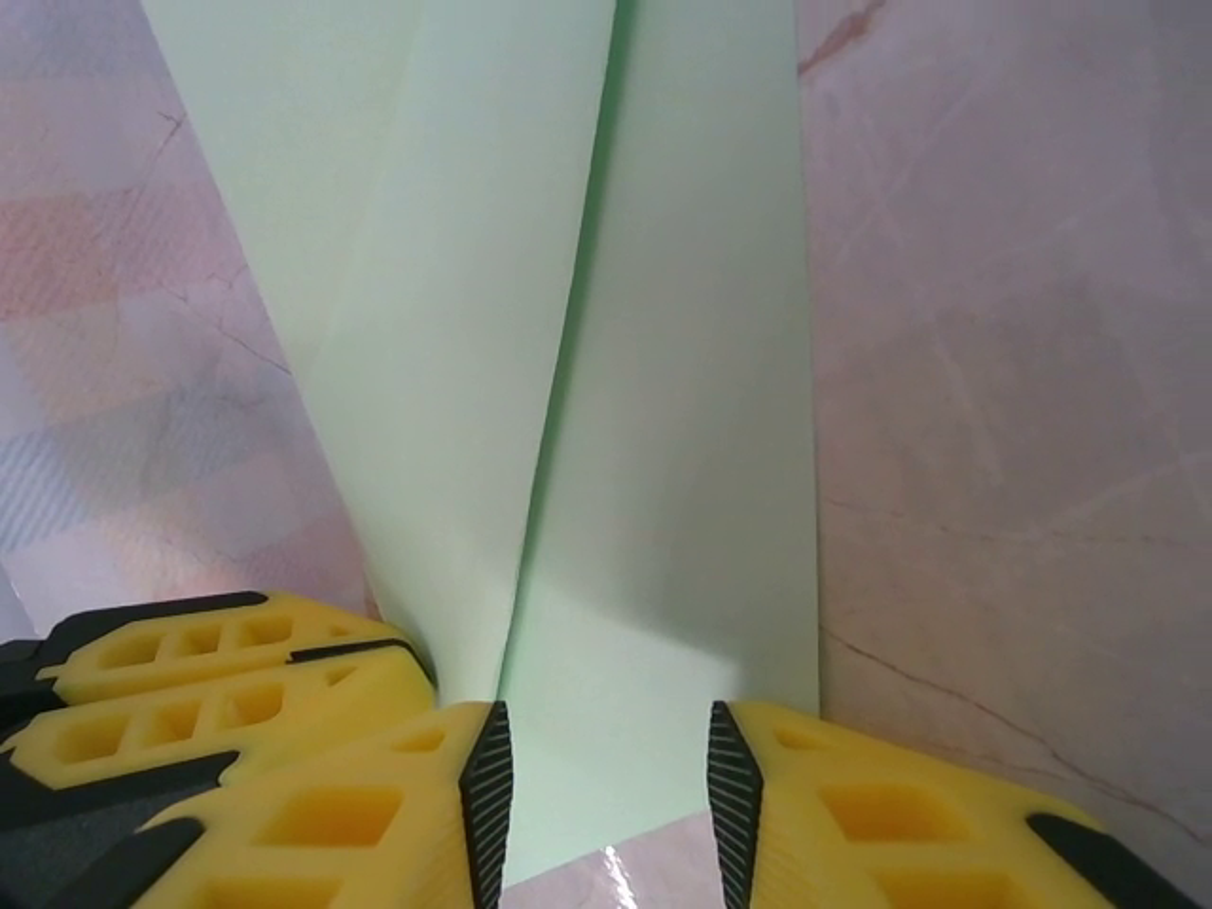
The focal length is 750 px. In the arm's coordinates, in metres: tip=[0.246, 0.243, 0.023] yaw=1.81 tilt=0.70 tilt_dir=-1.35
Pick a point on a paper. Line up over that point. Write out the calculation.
Paper: at (667, 601)
Where the gripper would land: (673, 677)
Offset right in the image ~ -0.001 m
Offset up in the image ~ 0.013 m
Image right, in the arm's axes = (cos(yaw), sin(yaw)) = (cos(1.81), sin(1.81)) = (-0.237, 0.972)
Image up, in the arm's axes = (-sin(yaw), cos(yaw)) = (-0.972, -0.237)
Move = offset right * image right + offset up * image up = -0.001 * (-0.237, 0.972) + 0.013 * (-0.972, -0.237) = (-0.012, -0.004) m
Goal = tip + move = (0.246, 0.243) + (-0.012, -0.004) = (0.234, 0.239) m
Length of the move = sqrt((-0.012)**2 + (-0.004)**2) = 0.013 m
Lined up to begin with (within 0.02 m)? 0.013 < 0.02, so yes
